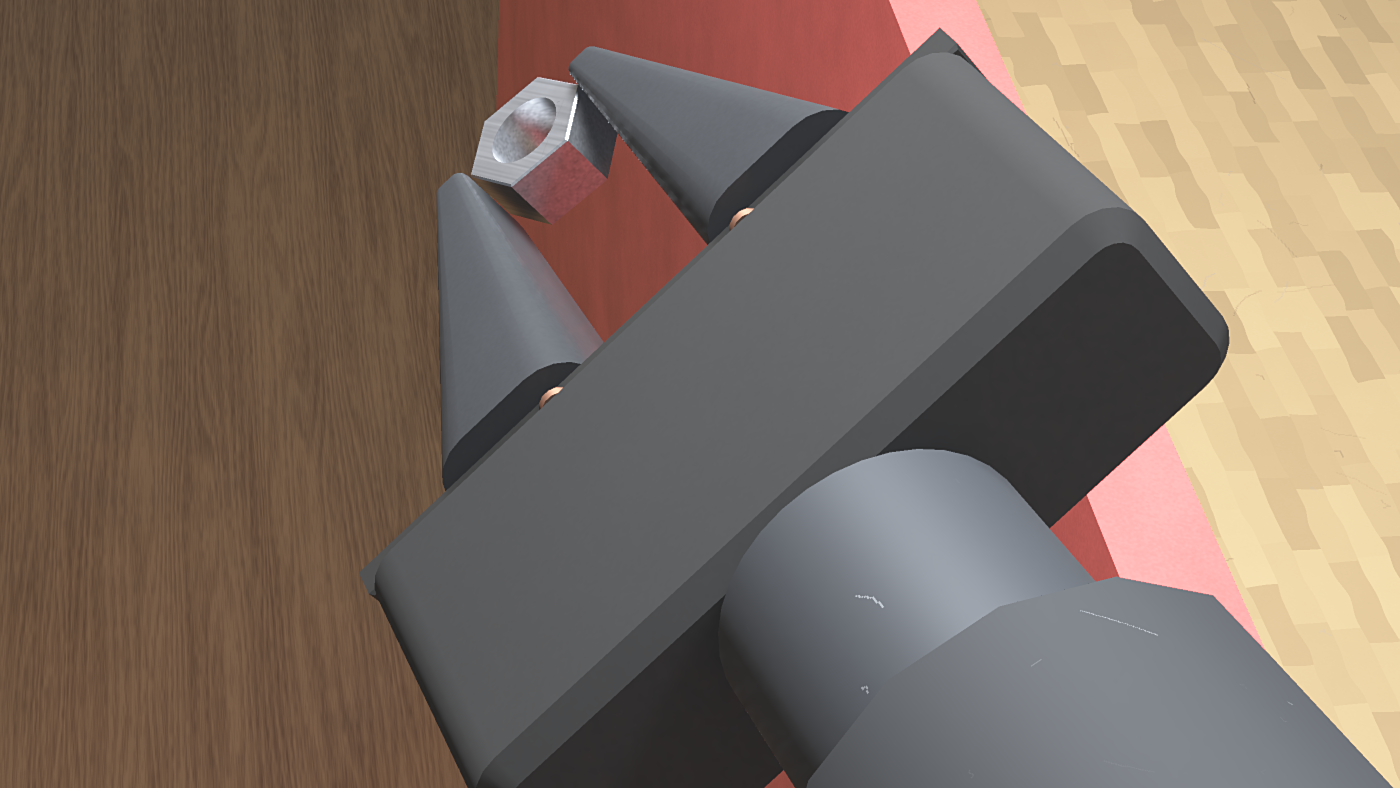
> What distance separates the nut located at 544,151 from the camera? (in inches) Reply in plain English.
In this image, the depth of the nut located at 544,151 is roughly 15 in.
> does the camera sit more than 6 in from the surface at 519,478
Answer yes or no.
yes
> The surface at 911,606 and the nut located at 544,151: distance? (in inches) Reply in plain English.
The real-world distance between the surface at 911,606 and the nut located at 544,151 is approximately 5 in.
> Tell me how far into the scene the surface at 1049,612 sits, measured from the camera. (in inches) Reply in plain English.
The estimated depth of the surface at 1049,612 from the camera is 10 in.
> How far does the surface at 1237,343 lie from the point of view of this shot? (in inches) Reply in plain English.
From where the picture was taken, the surface at 1237,343 is about 33 in away.
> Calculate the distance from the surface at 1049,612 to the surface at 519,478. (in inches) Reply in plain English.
The distance from the surface at 1049,612 to the surface at 519,478 is 4 in.
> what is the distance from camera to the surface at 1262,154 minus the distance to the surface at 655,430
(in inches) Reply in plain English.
Relative to the camera, the surface at 1262,154 is deeper than the surface at 655,430 by 24 in.
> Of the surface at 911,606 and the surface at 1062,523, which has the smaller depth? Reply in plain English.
Looking at the surface at 911,606 and the surface at 1062,523, the camera sits closer to the surface at 911,606.
